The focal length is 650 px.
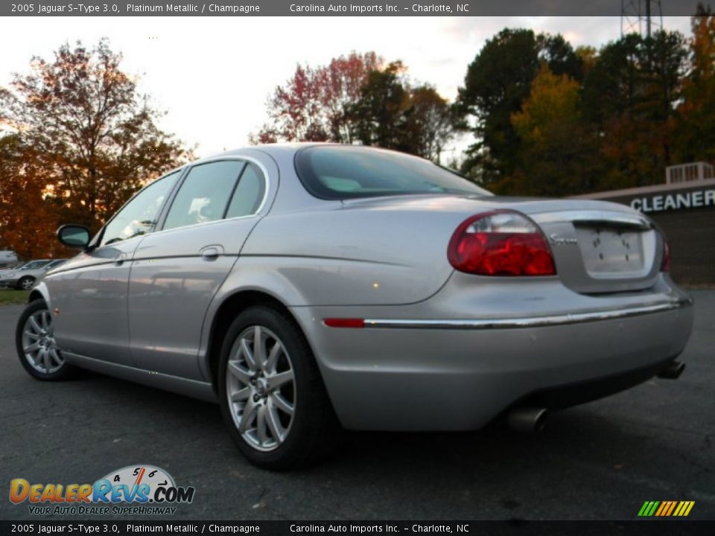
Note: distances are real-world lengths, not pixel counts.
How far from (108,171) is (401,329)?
2441 cm

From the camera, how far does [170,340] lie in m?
3.46

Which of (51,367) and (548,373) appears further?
(51,367)

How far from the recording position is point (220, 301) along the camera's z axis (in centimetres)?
311

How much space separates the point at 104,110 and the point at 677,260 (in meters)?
21.3

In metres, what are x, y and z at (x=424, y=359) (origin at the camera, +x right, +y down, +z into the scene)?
(0.24, 0.33, 2.35)

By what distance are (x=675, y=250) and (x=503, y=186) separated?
85.0 ft

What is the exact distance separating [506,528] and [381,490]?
1.84ft

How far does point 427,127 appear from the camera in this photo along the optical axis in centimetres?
4416

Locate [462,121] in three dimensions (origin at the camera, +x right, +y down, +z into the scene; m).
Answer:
(8.07, -11.28, 50.06)

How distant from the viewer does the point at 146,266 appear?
371 centimetres

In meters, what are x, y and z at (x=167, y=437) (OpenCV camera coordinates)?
(-1.02, 0.91, 3.48)

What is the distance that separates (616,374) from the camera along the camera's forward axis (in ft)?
8.19

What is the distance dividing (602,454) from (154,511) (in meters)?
2.00

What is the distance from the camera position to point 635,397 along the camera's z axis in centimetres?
416

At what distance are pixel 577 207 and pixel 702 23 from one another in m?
35.0

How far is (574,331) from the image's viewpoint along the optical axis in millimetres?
2342

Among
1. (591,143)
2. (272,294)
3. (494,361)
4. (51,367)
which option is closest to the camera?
(494,361)

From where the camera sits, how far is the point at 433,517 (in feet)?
7.75

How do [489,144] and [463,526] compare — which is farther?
[489,144]

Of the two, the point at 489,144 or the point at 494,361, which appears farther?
the point at 489,144

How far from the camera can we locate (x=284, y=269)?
2807 mm

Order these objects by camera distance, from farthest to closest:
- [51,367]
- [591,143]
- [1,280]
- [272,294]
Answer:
[591,143] > [1,280] > [51,367] > [272,294]
